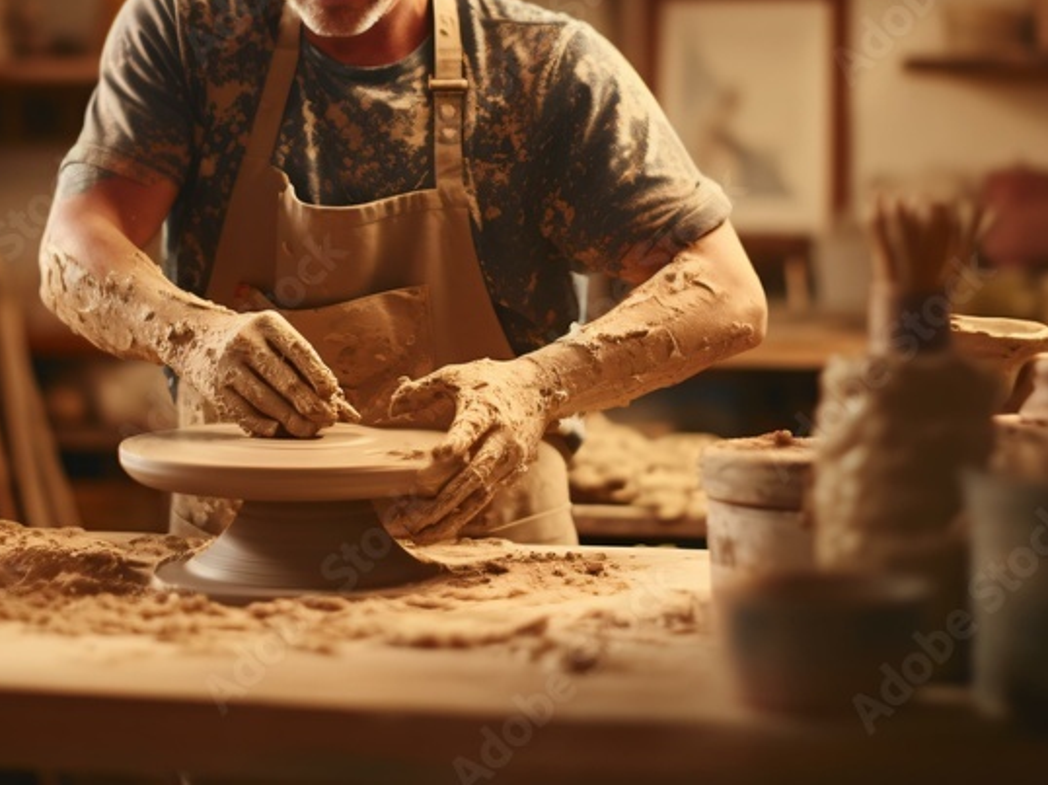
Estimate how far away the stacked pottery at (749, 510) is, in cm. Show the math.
Opposite edges: (756, 436), (756, 574)
True size ≈ 15.4 cm
Apparent size = 574 - 436 = 138 px
Focal length ≈ 1760 px
Distance from the camera = focal length · true size / apparent size = 1760 · 15.4 / 138 = 196.4 cm
